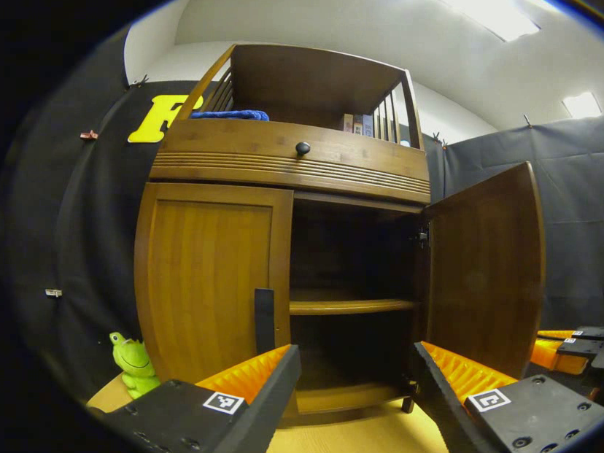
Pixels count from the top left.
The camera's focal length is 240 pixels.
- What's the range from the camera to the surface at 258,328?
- Approx. 0.334 metres
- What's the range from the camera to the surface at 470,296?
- Approx. 0.271 metres
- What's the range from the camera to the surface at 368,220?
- Approx. 0.615 metres
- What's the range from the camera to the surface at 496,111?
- Approx. 1.664 metres
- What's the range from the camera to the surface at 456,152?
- Approx. 1.180 metres
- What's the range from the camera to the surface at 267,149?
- Approx. 0.405 metres
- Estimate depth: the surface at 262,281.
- Approx. 0.371 metres
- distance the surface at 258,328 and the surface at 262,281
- Approx. 0.088 metres
